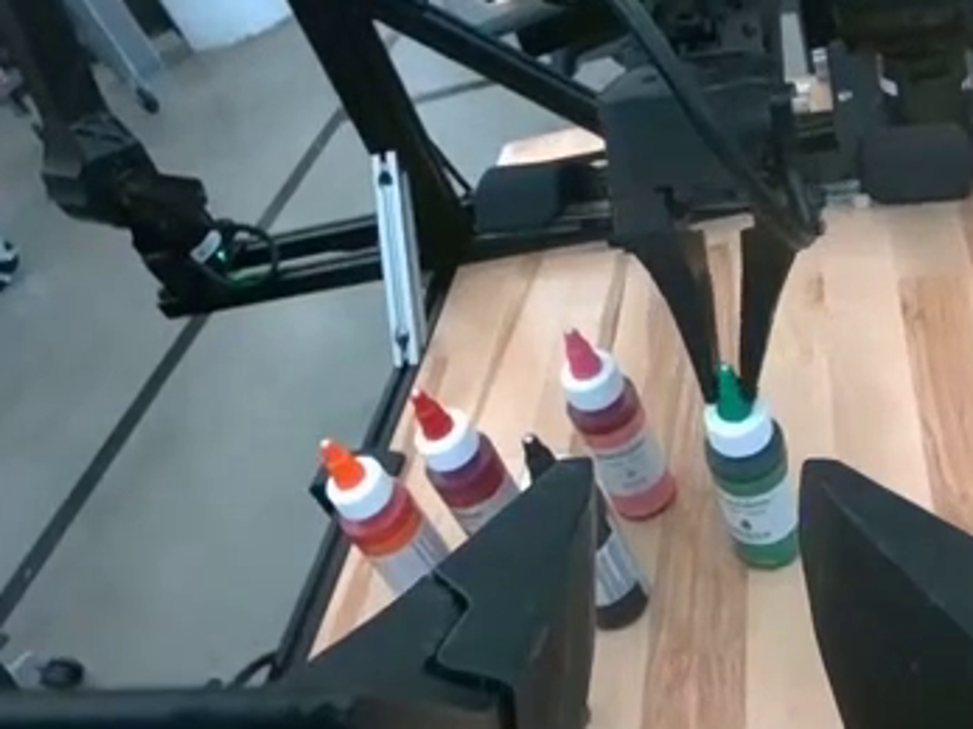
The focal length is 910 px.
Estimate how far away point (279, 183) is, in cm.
305.6
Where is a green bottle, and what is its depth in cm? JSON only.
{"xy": [750, 455], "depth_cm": 37.9}
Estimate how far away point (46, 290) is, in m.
2.993
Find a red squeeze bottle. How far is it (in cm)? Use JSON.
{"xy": [469, 472], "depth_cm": 42.8}
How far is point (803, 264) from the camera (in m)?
0.587
